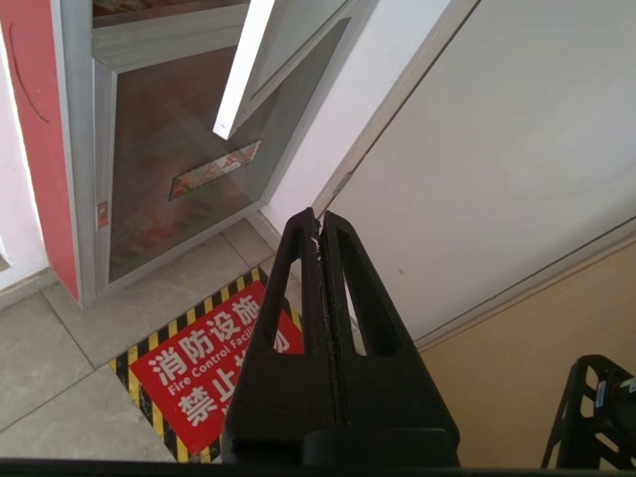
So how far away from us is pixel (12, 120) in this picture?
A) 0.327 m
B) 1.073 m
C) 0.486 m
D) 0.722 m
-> D) 0.722 m
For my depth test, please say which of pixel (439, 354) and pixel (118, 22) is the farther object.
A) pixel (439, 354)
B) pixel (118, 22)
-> A) pixel (439, 354)
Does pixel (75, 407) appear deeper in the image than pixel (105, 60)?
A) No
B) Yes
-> B) Yes
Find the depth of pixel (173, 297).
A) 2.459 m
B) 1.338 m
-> B) 1.338 m
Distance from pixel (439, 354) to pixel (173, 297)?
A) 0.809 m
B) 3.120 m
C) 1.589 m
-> A) 0.809 m
